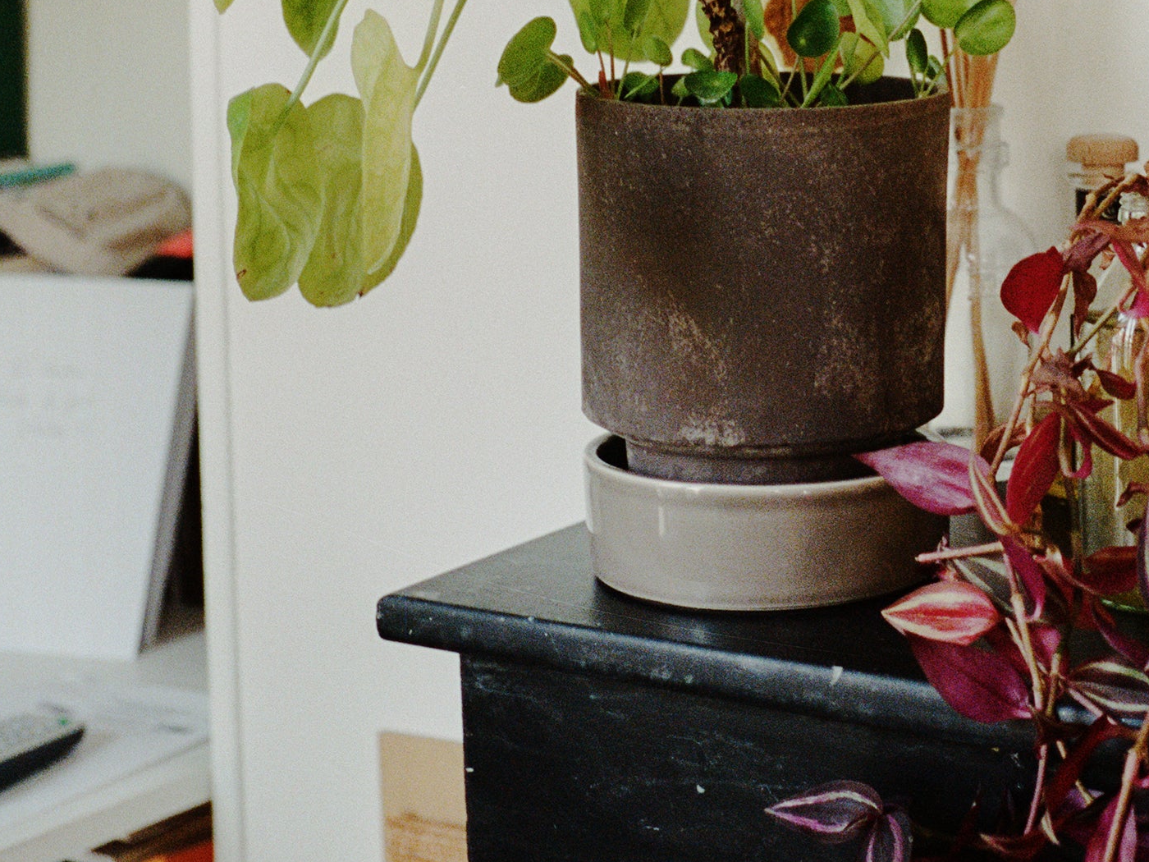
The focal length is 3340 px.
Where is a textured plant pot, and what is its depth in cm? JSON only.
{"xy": [763, 280], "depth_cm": 109.8}
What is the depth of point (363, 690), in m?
1.493
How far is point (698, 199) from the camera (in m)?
1.097
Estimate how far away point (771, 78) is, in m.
1.129
